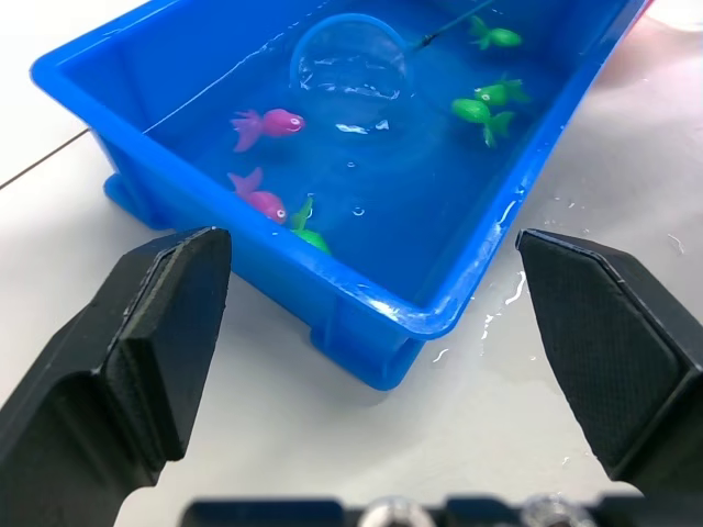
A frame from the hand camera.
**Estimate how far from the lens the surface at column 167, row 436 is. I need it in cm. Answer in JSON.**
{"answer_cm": 6.6}

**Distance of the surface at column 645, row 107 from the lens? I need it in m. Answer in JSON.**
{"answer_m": 0.346}

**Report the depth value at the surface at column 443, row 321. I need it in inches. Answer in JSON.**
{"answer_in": 5.5}

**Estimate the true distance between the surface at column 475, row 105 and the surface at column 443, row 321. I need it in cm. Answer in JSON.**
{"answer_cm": 17.3}

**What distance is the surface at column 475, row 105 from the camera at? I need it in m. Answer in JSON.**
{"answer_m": 0.261}

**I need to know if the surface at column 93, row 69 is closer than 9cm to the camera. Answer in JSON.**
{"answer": false}

